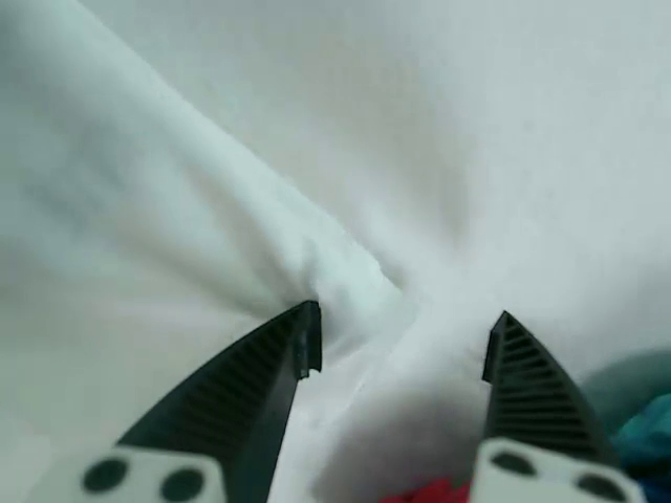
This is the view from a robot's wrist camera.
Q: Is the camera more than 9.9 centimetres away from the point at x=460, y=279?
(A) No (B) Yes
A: (B) Yes
